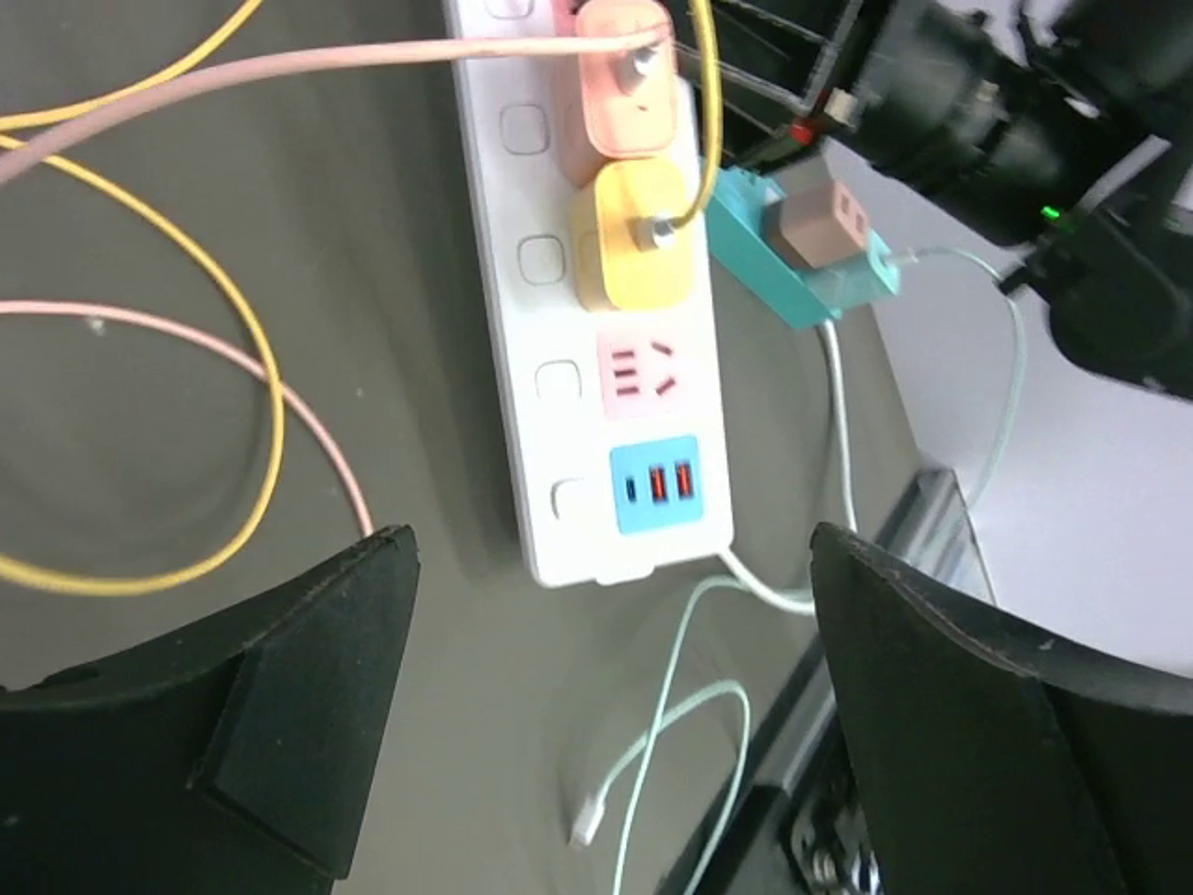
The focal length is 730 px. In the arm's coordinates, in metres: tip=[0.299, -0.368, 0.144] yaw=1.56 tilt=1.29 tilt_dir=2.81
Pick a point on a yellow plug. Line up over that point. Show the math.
Yellow plug: at (623, 271)
Where the gripper would land: (325, 581)
Offset right in the picture ≈ 0.035 m
Offset up in the picture ≈ 0.086 m
Picture right, in the arm's axes = (cos(yaw), sin(yaw)) = (cos(1.56), sin(1.56)) = (0.011, 1.000)
Picture up, in the arm's axes = (-sin(yaw), cos(yaw)) = (-1.000, 0.011)
Move = offset right × picture right + offset up × picture up = 0.035 × (0.011, 1.000) + 0.086 × (-1.000, 0.011) = (-0.086, 0.036) m
Goal = tip + move = (0.299, -0.368) + (-0.086, 0.036) = (0.213, -0.332) m
Length of the move = √((-0.086)² + 0.036²) = 0.093 m
Lined up already (within 0.02 m)? 0.093 ≥ 0.02, so no
